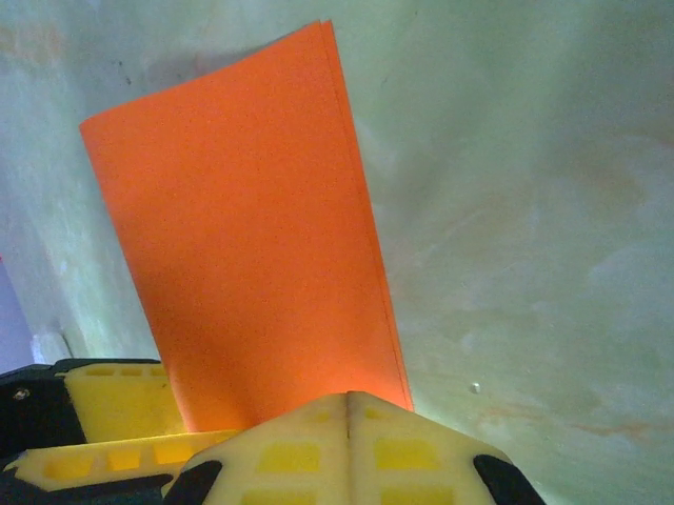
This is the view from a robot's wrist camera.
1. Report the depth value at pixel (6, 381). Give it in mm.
144 millimetres
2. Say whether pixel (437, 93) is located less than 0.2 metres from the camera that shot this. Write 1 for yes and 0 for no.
1
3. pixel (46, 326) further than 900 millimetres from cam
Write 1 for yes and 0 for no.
0
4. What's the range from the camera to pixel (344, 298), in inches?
4.0 inches
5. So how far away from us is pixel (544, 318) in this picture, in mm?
72 millimetres
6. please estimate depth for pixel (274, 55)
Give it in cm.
9.6 centimetres
